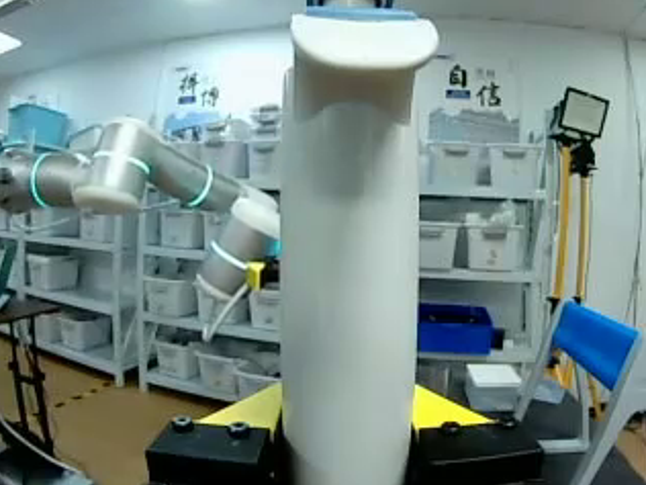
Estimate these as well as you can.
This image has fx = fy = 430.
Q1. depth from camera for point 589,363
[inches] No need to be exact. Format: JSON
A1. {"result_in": 17}

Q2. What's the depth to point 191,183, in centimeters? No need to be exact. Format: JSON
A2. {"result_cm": 91}

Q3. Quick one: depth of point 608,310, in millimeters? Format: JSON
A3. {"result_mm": 2332}

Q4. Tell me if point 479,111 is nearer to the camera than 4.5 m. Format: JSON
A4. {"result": true}

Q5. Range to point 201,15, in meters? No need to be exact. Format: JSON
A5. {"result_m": 2.77}

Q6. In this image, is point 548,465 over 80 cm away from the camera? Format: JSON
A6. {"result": false}

